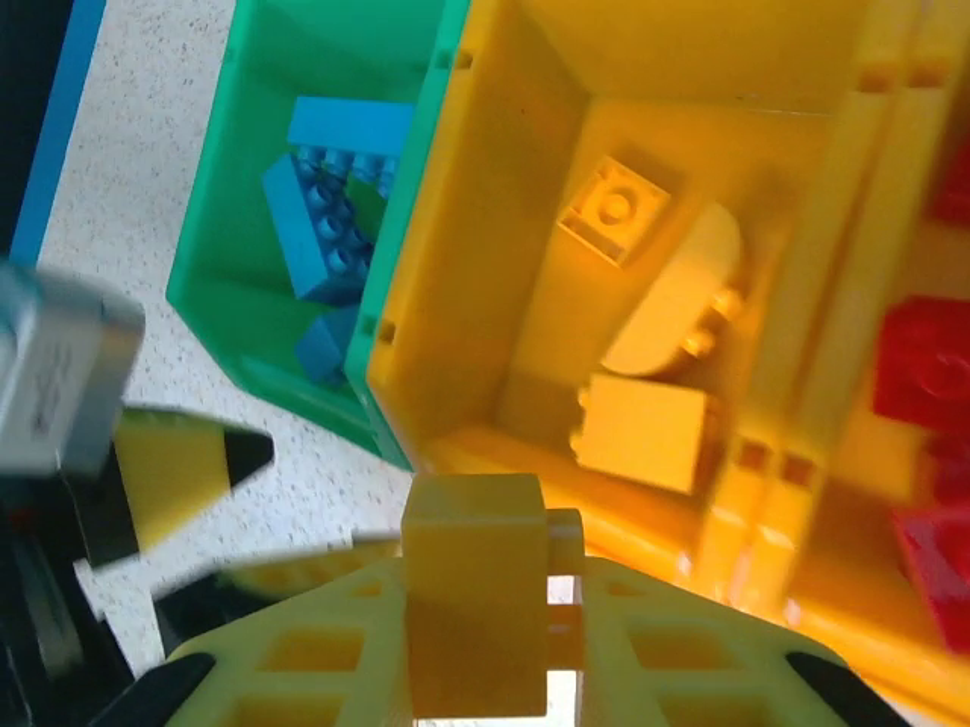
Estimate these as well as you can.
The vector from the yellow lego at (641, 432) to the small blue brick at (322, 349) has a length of 126mm.
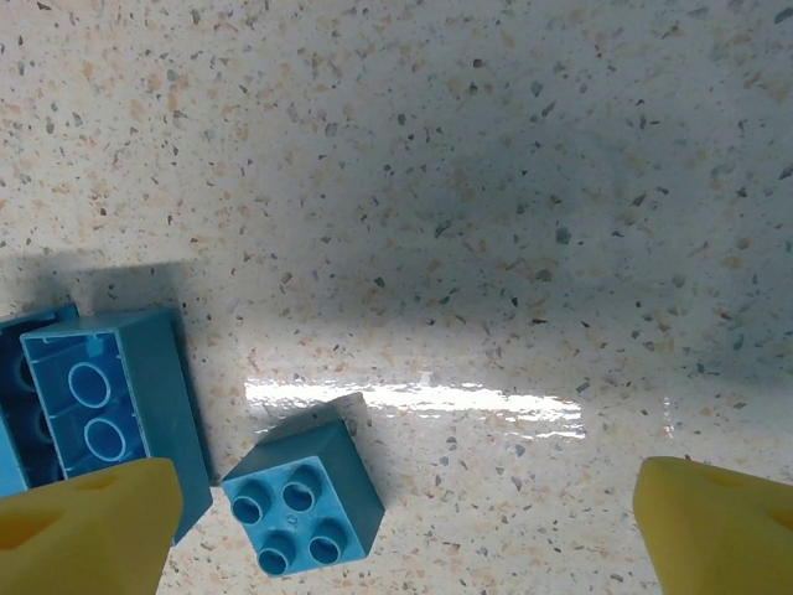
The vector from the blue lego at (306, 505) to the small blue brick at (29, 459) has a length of 88mm.
